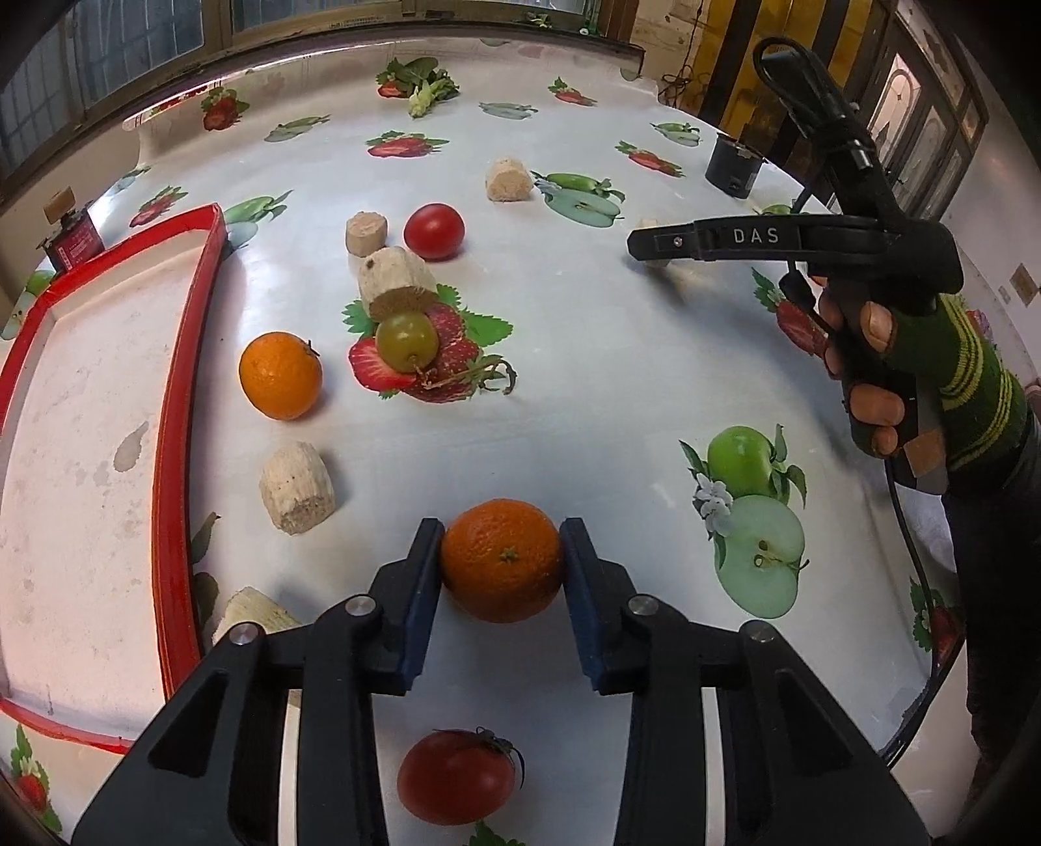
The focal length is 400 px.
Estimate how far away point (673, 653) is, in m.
0.06
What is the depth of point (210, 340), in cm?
16.7
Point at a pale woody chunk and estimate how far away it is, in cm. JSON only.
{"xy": [298, 489], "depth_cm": 11.4}
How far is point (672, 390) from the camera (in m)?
0.18
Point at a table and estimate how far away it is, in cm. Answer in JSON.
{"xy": [586, 404], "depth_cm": 17.0}
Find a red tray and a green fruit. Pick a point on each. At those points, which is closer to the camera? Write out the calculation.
Red tray: pixel (176, 417), depth ~ 12.1 cm
Green fruit: pixel (407, 340), depth ~ 15.2 cm
Depths: 12.1 < 15.2
Closer: red tray
